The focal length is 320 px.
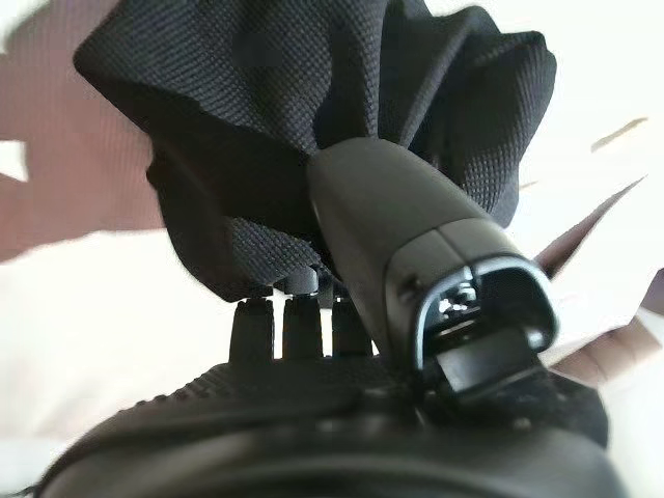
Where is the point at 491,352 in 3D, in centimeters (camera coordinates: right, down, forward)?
(2.6, 1.7, 5.0)

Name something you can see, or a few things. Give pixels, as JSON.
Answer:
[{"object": "black garment", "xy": [260, 135]}]

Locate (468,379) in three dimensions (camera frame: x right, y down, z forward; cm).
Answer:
(2.2, 2.1, 4.9)

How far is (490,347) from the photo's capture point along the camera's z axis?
0.166 ft

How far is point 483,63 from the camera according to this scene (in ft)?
0.319

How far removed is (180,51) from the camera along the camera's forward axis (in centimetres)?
8.7

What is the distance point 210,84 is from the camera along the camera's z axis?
0.088 m

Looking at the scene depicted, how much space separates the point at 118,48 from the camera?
0.084 m

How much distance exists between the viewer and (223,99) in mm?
89

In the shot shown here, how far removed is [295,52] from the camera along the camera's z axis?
8.5 centimetres

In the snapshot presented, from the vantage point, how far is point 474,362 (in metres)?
0.050
